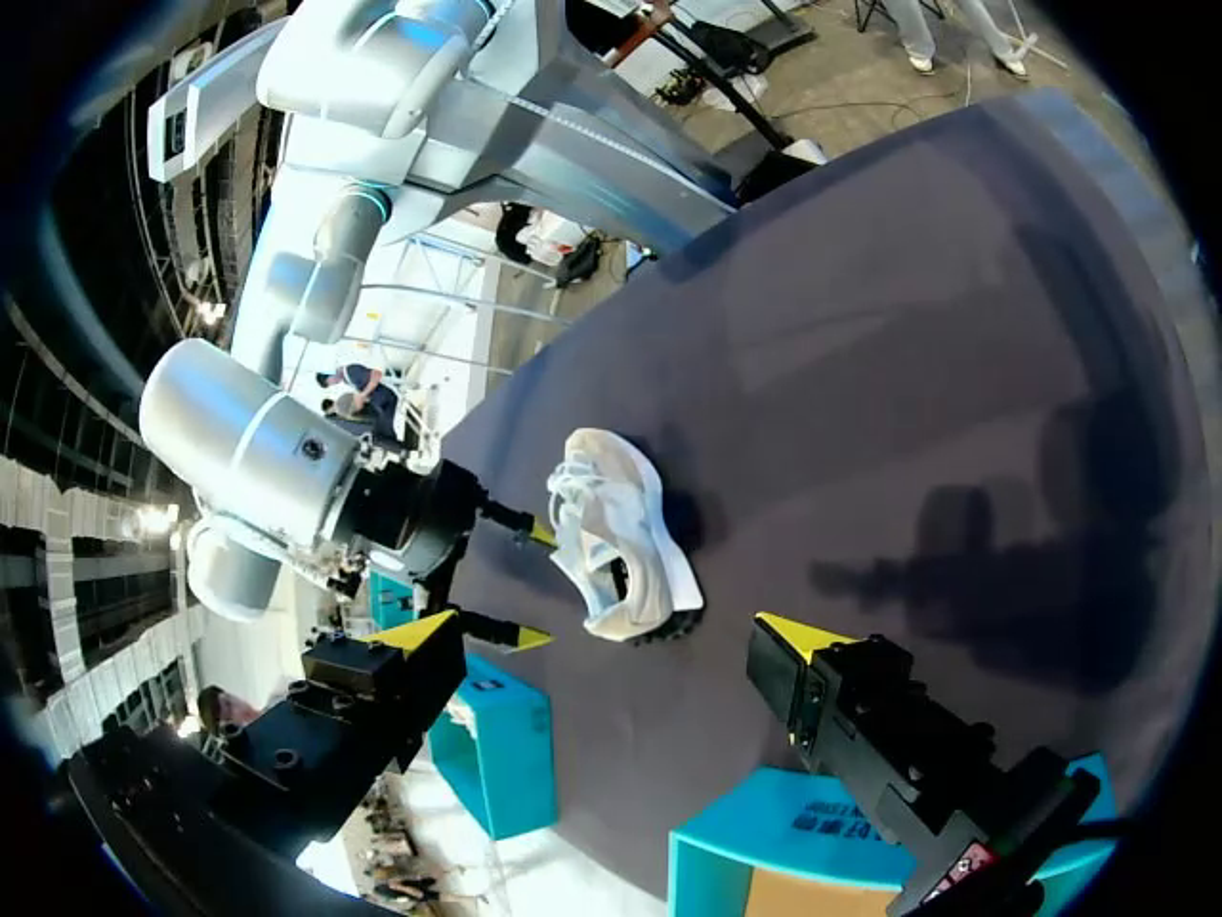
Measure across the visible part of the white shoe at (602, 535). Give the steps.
True size ≈ 12.7 cm
Edge pixels: (554, 553), (661, 514)
Size in the image = sqrt((661 - 554)^2 + (553 - 514)^2) = 114 px
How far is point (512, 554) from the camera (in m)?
0.757
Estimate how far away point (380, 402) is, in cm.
327.3
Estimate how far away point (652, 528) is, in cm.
44.2
